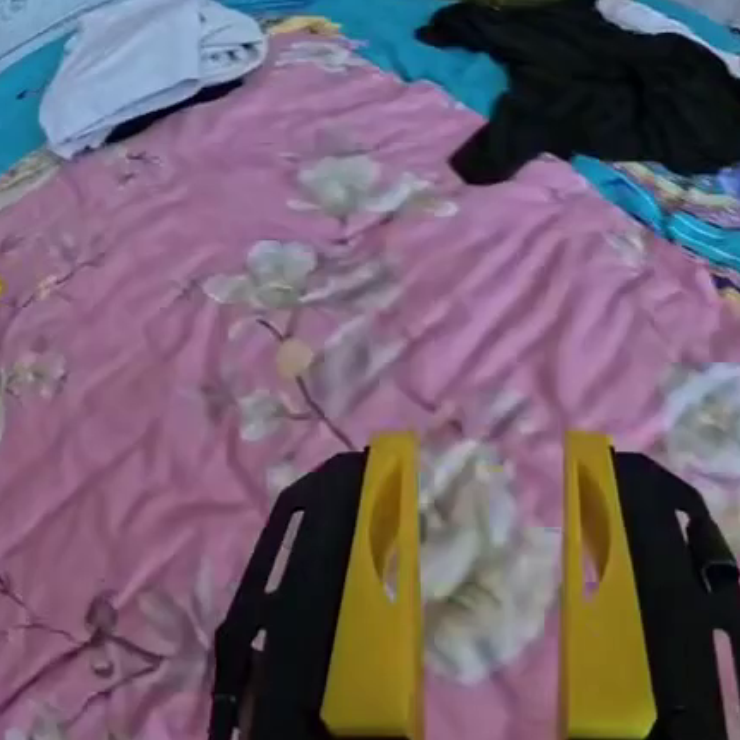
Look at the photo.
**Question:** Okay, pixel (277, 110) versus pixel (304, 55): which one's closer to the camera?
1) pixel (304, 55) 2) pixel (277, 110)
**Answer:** 2

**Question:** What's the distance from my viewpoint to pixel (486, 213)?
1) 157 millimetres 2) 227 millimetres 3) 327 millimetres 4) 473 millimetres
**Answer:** 4

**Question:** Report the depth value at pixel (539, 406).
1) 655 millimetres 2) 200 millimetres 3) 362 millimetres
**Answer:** 3

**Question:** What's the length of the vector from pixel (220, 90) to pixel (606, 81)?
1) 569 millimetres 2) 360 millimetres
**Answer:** 1

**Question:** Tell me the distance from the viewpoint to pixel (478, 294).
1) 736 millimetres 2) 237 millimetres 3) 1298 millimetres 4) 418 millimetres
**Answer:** 4

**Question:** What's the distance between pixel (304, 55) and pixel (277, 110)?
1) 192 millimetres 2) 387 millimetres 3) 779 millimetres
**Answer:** 1

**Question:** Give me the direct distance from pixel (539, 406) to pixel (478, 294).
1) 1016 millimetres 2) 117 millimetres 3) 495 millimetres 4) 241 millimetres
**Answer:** 2

